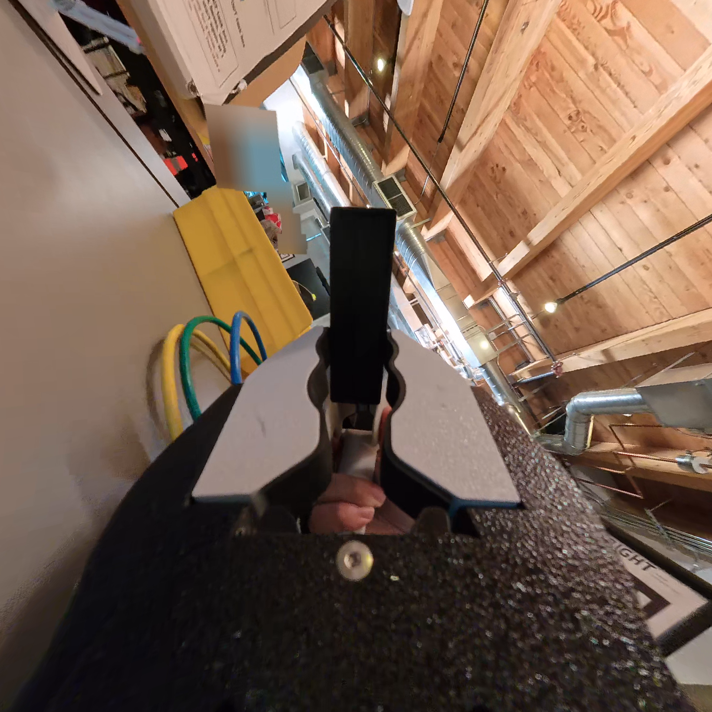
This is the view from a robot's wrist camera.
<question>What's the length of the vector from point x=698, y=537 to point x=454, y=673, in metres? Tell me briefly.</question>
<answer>~3.98 m</answer>
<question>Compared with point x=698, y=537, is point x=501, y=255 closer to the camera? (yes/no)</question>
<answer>No</answer>
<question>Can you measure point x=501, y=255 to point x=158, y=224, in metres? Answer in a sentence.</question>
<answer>I'd say 4.16 m.</answer>
